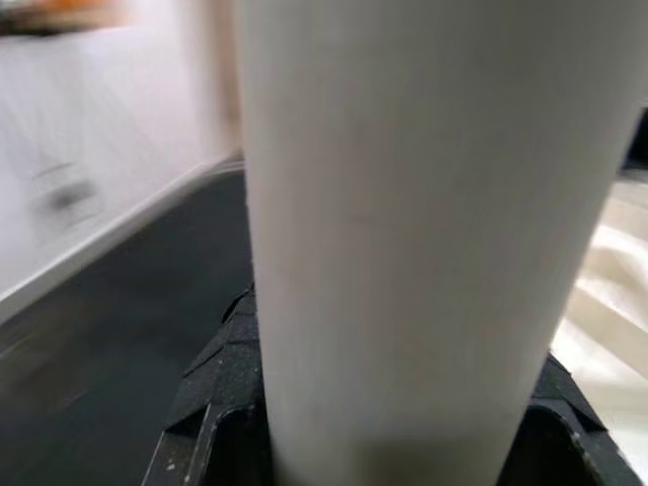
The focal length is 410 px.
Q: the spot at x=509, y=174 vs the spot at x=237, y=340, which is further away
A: spot at x=237, y=340
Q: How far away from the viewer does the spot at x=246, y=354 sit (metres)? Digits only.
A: 0.068
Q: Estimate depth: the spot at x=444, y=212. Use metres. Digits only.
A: 0.046
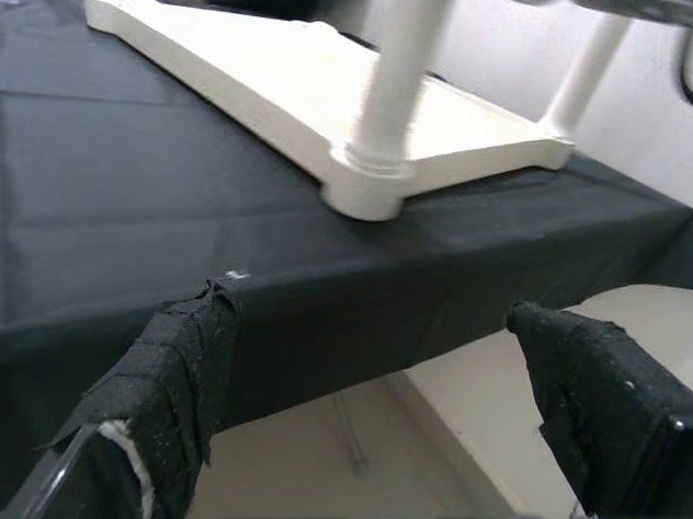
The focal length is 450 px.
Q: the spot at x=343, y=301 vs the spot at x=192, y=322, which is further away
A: spot at x=343, y=301
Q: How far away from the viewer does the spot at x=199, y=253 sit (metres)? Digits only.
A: 0.204
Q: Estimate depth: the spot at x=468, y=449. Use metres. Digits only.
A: 0.918
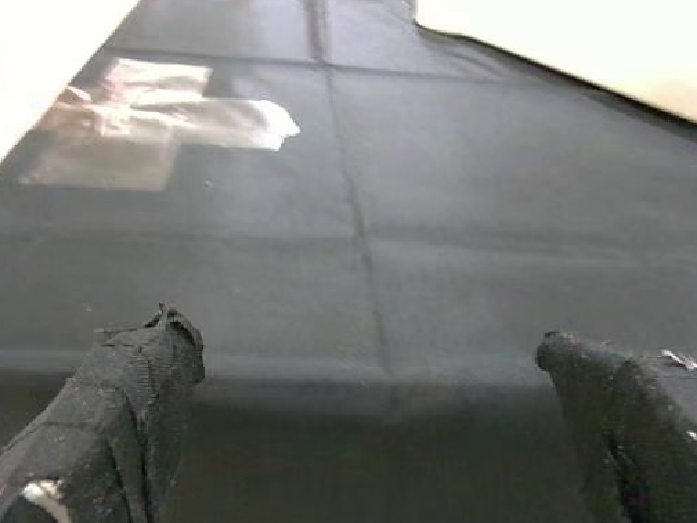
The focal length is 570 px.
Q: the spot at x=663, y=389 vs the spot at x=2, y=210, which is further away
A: spot at x=2, y=210
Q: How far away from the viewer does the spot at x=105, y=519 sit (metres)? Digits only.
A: 0.064
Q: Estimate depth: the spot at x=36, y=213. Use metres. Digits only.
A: 0.233
